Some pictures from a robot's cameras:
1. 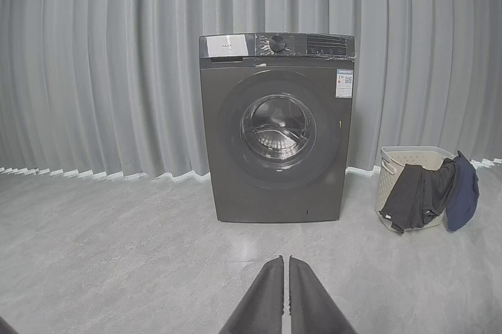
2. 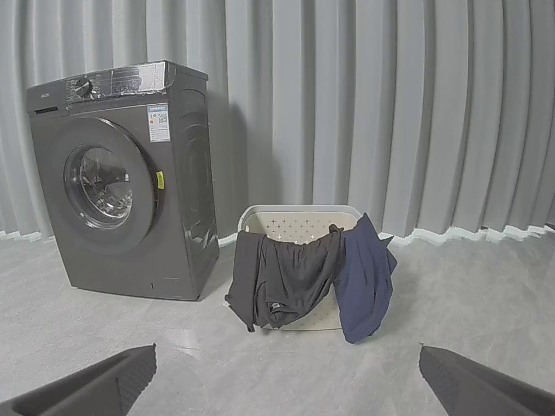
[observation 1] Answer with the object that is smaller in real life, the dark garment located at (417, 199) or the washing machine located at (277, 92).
dark garment
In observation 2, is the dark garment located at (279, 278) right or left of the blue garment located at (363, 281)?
left
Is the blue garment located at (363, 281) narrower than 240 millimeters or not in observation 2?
Yes.
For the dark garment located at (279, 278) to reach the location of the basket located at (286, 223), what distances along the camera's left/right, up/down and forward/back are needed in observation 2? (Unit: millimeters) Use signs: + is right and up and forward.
(26, 132, 289)
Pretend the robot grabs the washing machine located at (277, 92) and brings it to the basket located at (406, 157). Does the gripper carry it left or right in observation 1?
right
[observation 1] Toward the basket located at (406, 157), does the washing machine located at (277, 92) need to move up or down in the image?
down
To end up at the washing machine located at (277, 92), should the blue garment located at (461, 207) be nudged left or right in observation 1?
left
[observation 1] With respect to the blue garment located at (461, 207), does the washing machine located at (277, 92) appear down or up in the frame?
up
